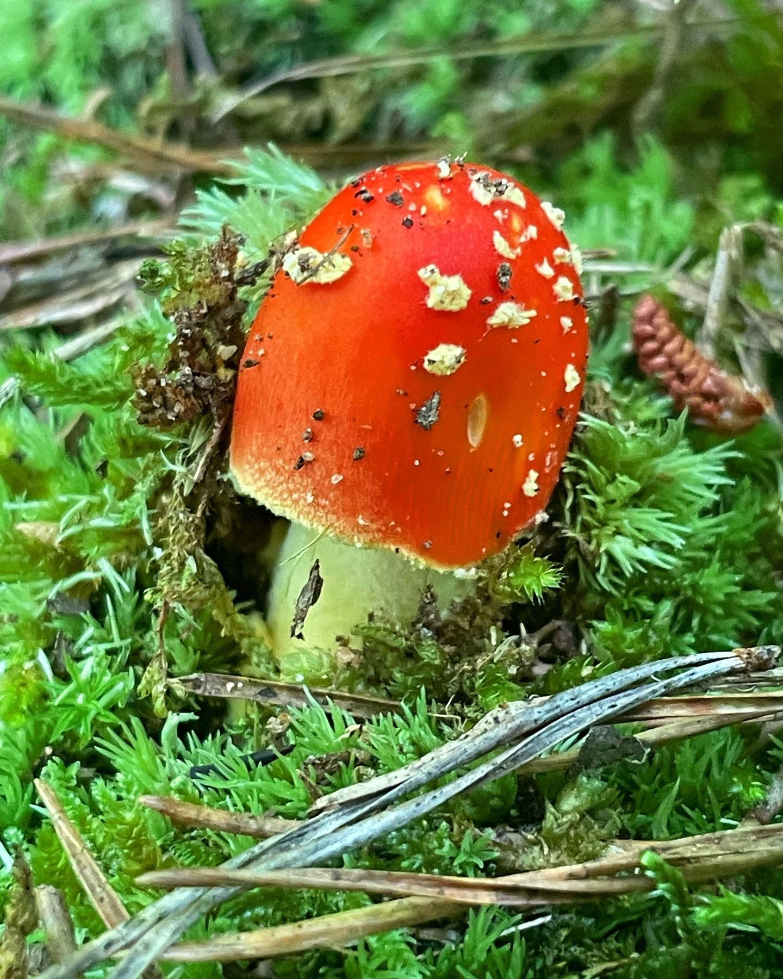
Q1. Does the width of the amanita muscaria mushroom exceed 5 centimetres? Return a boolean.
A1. False

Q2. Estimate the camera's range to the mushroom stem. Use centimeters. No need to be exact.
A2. About 13 centimetres.

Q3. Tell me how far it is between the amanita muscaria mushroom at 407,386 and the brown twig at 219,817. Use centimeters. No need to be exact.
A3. 4 centimetres

